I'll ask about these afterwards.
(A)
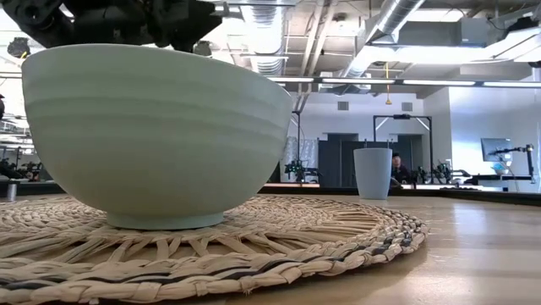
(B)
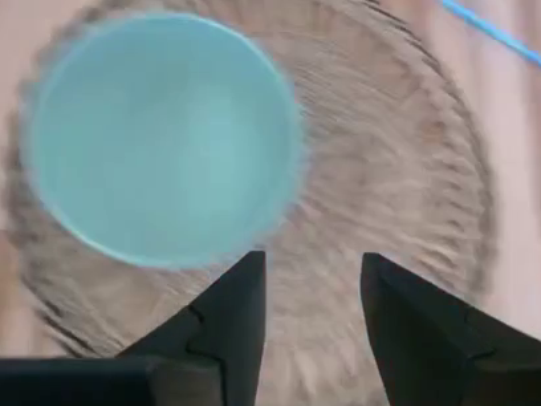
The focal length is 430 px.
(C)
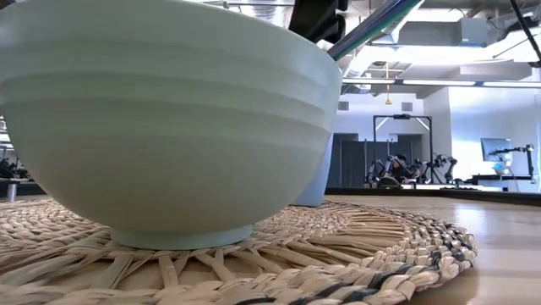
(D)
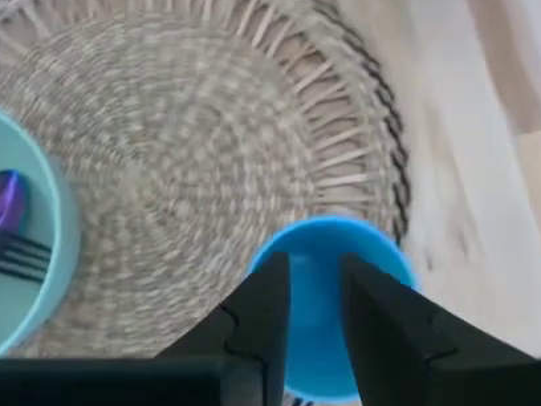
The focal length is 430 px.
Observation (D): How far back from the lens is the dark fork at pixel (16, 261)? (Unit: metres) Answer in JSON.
{"result_m": 0.269}
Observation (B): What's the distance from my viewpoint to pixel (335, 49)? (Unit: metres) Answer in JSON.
{"result_m": 0.356}
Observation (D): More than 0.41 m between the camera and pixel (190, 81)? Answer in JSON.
{"result": false}
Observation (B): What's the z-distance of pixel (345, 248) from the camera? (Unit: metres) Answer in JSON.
{"result_m": 0.316}
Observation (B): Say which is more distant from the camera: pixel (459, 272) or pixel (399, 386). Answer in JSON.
{"result": "pixel (459, 272)"}
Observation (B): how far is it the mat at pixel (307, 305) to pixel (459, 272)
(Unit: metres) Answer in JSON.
{"result_m": 0.131}
